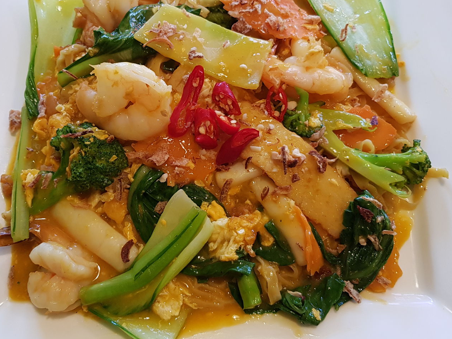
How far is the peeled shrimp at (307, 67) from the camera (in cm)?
28.4
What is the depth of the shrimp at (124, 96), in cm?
27.5
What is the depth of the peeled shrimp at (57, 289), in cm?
26.0
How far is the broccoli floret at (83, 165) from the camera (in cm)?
26.9
